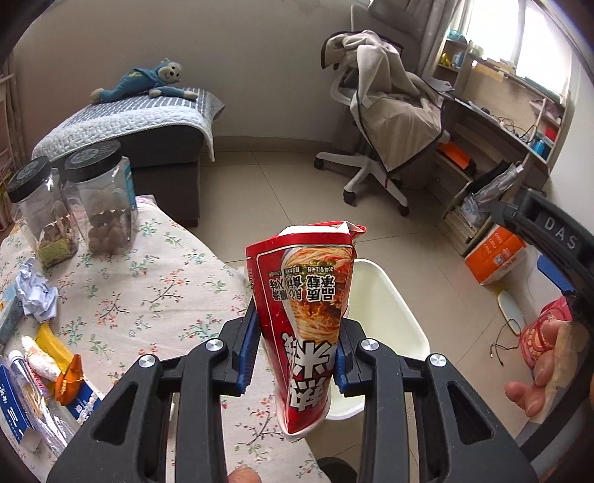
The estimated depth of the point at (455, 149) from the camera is 106.8 centimetres.
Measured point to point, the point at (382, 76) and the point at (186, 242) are 89.4 centimetres apart.
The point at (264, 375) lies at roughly 23.3 centimetres from the camera.
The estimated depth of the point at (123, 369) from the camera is 18.4 centimetres.
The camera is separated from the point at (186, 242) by 35.7 centimetres.
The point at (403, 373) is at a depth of 6.5 centimetres.
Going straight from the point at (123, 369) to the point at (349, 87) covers 124.2 centimetres.
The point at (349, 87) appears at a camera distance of 88.6 centimetres.
